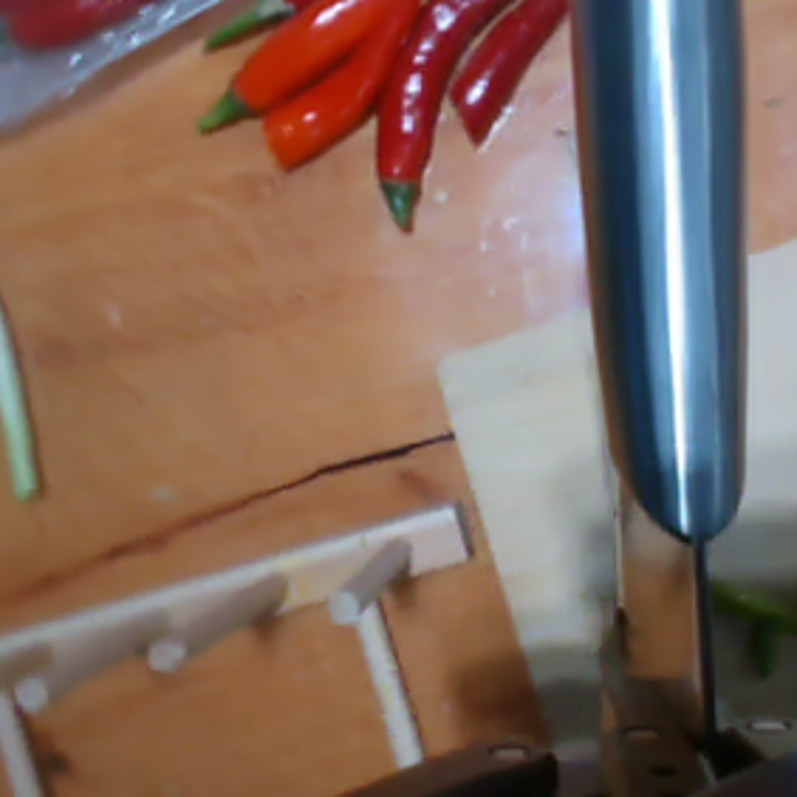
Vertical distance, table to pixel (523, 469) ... 0.7 inches.
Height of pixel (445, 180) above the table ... 0.0 inches.
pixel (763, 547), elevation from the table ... 0.7 inches.
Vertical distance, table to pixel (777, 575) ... 0.7 inches.
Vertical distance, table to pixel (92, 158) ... 0.0 inches.
